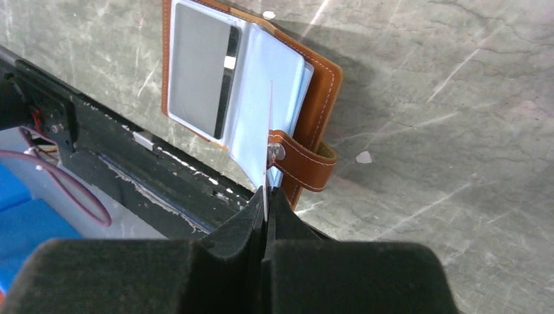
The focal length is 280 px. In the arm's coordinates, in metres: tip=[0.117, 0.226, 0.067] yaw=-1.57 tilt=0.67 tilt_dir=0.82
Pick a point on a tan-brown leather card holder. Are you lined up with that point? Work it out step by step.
Tan-brown leather card holder: pixel (306, 165)
Where the gripper would land if it went straight down: (316, 152)
Offset right in the image ≈ 0.016 m, ignoring height (the point only appears left of the landing spot because of the viewpoint)
Offset up in the image ≈ 0.016 m, ignoring height (the point only appears below the landing spot because of the viewpoint)
Image right, in the arm's axes = (cos(yaw), sin(yaw)) = (cos(-1.57), sin(-1.57)) = (0.001, -1.000)
Image up, in the arm's axes = (-sin(yaw), cos(yaw)) = (1.000, 0.001)
Move = offset right · image right + offset up · image up = 0.016 · (0.001, -1.000) + 0.016 · (1.000, 0.001) = (0.016, -0.016) m
Target = tip + move = (0.117, 0.226) + (0.016, -0.016) = (0.133, 0.210) m
Distance to move = √(0.016² + (-0.016)²) = 0.023 m
Lined up (within 0.02 m)? 0.023 ≥ 0.02, so no
